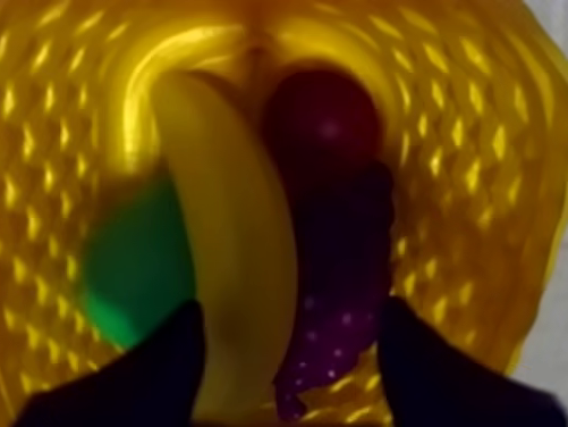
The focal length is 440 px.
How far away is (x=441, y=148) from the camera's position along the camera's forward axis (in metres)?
0.170

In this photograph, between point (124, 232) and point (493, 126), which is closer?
point (493, 126)

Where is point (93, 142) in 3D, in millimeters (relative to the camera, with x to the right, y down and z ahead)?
(-76, -28, 163)

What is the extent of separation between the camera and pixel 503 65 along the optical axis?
11.9 centimetres

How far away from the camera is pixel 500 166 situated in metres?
0.141

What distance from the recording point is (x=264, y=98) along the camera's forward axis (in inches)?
7.18

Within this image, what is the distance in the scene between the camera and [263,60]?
179mm

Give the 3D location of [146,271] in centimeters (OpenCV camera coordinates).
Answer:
(-5.0, 2.1, 15.4)

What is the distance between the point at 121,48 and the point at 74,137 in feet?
0.126

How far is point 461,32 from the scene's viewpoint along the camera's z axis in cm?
12.2

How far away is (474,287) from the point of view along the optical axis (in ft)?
0.509

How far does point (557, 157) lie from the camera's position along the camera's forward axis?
0.114 meters

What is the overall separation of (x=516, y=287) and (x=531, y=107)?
0.201 ft

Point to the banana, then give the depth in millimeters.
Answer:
[226,227], 145 millimeters

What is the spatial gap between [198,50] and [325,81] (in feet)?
0.186

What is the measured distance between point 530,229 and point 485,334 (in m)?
0.044

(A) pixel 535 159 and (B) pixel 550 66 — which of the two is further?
(A) pixel 535 159

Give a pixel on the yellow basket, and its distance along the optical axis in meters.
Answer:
(16, 170), 0.118 meters

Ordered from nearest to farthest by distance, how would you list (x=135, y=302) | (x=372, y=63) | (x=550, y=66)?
(x=550, y=66) → (x=135, y=302) → (x=372, y=63)
